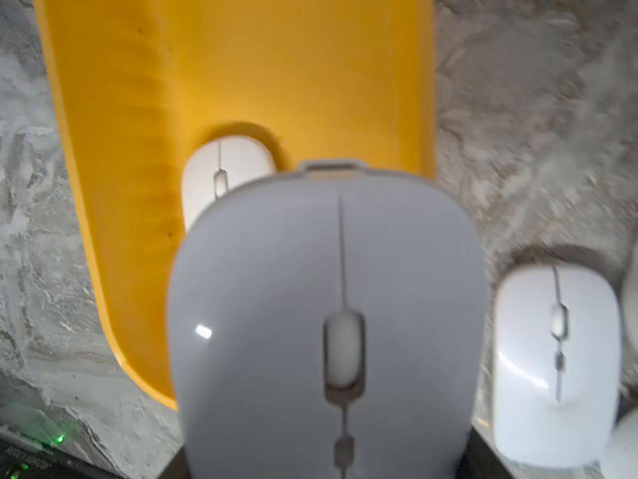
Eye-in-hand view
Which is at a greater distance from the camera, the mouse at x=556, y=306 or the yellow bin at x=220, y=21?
Of the mouse at x=556, y=306 and the yellow bin at x=220, y=21, the camera is farther from the yellow bin.
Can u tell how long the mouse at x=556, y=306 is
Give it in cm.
Judging from the image, the mouse at x=556, y=306 is about 11.1 cm long.
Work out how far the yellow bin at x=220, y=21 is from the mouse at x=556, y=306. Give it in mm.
distance from the yellow bin at x=220, y=21 to the mouse at x=556, y=306 is roughly 227 mm
